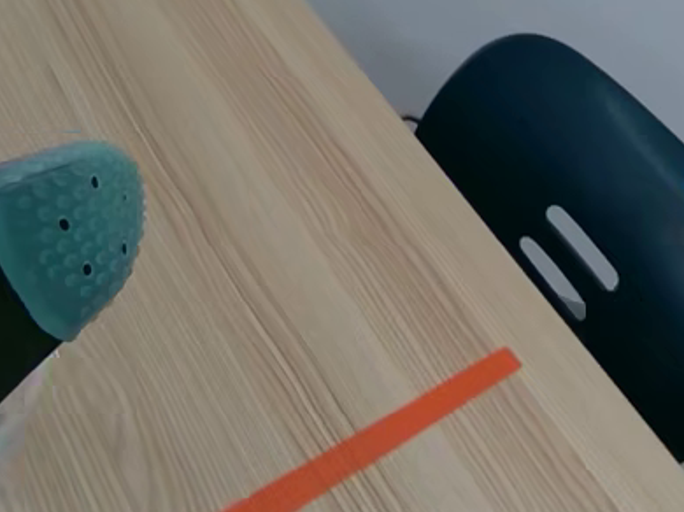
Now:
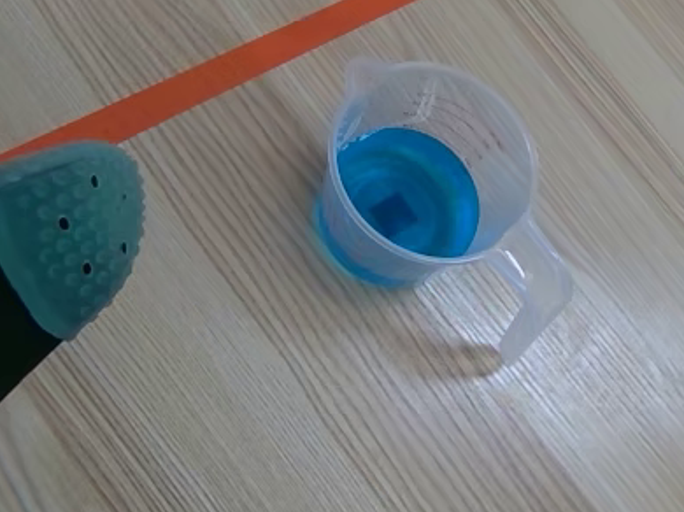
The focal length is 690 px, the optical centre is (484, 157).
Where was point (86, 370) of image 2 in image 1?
out of view
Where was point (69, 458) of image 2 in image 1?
out of view
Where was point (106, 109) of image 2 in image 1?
out of view
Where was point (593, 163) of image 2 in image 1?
out of view
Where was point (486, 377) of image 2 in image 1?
out of view
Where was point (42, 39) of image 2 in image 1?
out of view
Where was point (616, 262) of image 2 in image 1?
out of view
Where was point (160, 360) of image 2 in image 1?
out of view
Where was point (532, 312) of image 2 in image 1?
out of view
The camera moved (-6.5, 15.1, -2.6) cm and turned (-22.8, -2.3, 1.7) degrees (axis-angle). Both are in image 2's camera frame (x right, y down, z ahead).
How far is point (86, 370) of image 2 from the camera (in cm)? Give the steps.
Match in image 1: out of view, so can't triangulate
Estimated depth ≈ 28.9 cm
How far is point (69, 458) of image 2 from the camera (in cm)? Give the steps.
Match in image 1: out of view, so can't triangulate
Estimated depth ≈ 27.6 cm
